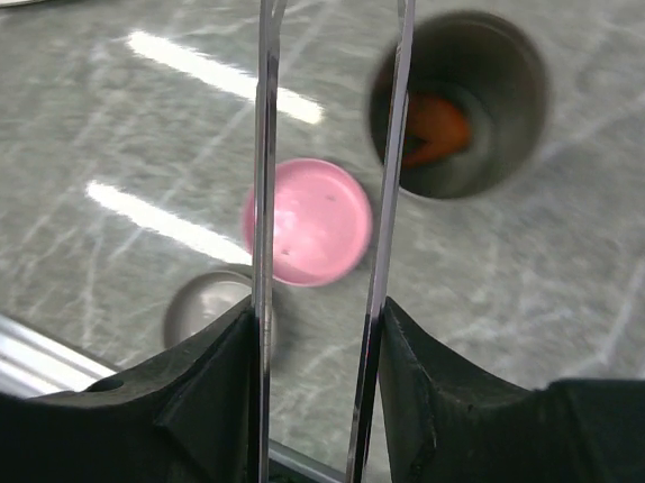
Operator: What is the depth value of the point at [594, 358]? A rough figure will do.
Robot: roughly 0.39 metres
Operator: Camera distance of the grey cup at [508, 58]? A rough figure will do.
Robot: roughly 0.25 metres
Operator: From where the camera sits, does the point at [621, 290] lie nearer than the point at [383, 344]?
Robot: no
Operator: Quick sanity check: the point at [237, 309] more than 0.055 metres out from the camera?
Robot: yes
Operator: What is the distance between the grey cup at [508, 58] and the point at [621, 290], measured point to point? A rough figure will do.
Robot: roughly 0.25 metres
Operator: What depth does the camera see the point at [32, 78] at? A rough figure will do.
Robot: roughly 0.45 metres
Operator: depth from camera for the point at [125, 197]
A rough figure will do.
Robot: roughly 0.44 metres
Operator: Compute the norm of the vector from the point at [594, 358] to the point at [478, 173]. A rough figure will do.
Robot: roughly 0.20 metres
